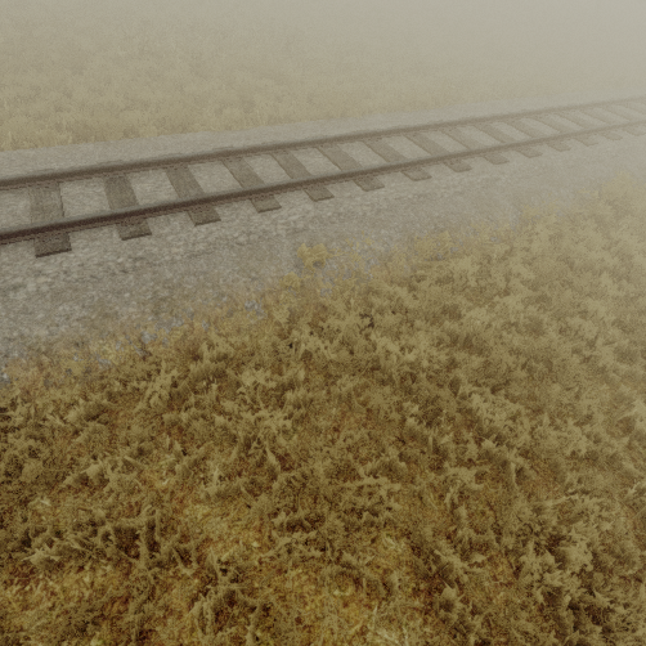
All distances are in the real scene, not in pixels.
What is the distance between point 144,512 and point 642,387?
22.3ft

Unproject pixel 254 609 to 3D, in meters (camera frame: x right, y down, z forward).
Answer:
(-0.61, 2.58, 4.02)

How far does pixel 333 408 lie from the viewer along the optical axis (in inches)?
197

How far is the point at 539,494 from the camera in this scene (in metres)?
4.89

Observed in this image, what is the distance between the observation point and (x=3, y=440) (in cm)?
458

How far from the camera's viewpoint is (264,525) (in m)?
4.42

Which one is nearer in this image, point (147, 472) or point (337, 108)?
point (147, 472)

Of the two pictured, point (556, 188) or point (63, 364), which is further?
point (556, 188)

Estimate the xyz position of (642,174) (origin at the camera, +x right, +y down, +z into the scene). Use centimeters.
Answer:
(851, -397, 1025)

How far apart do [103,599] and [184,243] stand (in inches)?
174

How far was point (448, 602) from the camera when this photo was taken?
13.1 feet

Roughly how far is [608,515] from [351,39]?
19.5 metres

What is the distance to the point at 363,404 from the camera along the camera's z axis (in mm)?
5507

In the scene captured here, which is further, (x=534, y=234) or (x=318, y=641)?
(x=534, y=234)

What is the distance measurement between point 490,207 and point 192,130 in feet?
23.3

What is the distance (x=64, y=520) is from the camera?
4.39m

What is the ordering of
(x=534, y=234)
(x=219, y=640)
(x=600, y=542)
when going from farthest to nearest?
(x=534, y=234) → (x=600, y=542) → (x=219, y=640)

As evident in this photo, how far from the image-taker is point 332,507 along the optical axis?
4.64 meters

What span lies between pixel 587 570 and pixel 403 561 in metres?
1.78

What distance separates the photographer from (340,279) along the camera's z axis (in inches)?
260

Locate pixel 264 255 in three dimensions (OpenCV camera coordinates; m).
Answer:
(-0.92, -1.10, 6.53)

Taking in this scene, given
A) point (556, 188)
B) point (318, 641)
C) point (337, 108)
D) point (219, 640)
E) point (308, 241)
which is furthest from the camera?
point (337, 108)

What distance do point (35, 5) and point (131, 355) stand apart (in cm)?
1846
